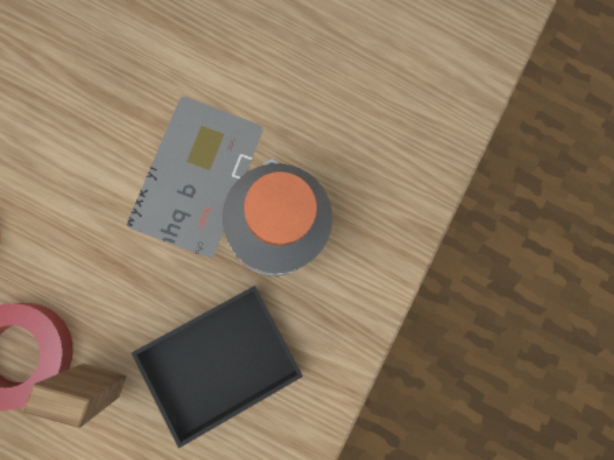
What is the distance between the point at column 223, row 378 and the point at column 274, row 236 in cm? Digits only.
12.9
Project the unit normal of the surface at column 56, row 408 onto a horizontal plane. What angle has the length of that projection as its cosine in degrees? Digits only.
90
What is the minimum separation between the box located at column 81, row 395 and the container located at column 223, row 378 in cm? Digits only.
1.2
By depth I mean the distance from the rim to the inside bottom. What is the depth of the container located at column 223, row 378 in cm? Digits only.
1.7
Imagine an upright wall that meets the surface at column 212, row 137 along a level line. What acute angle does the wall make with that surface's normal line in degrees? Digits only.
0
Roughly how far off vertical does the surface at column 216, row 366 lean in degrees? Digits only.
90
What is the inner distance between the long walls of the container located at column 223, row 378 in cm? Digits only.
5.1
